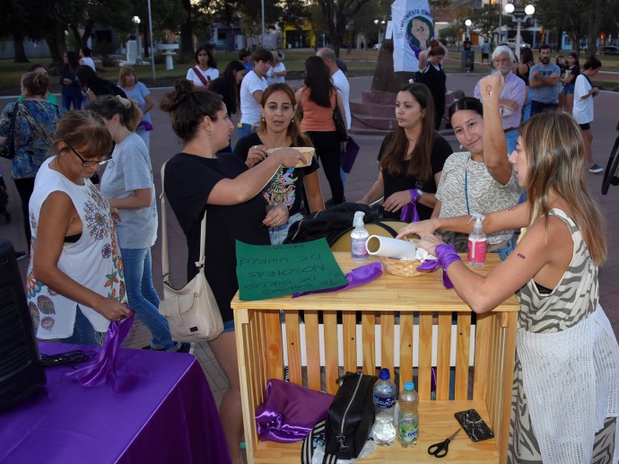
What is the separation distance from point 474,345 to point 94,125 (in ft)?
7.08

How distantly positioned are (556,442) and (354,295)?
0.96m

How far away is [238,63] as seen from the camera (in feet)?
30.1

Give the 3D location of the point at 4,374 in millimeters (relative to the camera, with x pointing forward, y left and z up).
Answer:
(1863, 973, -454)

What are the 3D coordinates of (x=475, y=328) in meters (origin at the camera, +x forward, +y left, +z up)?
(2.93, -0.83, -0.48)

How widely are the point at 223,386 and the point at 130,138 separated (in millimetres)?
1756

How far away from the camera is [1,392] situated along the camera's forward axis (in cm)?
187

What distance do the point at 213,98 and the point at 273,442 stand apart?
63.9 inches

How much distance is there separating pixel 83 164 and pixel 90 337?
934 millimetres

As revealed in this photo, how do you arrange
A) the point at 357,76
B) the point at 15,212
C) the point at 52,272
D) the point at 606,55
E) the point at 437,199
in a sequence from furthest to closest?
the point at 606,55, the point at 357,76, the point at 15,212, the point at 437,199, the point at 52,272

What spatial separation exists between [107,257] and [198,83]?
7.81 meters

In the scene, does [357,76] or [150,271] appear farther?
[357,76]

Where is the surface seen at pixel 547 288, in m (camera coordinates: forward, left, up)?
(2.17, -0.88, -0.21)

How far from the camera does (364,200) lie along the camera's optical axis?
4.07m

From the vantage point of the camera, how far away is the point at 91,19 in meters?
36.7

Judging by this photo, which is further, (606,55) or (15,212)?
(606,55)

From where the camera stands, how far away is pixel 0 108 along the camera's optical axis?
1800 cm

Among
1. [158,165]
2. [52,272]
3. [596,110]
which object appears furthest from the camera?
[596,110]

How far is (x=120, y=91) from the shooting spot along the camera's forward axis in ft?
28.2

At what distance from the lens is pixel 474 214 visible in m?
2.68

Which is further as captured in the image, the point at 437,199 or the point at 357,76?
the point at 357,76

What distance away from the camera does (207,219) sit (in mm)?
2730

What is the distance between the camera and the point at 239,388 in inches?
114
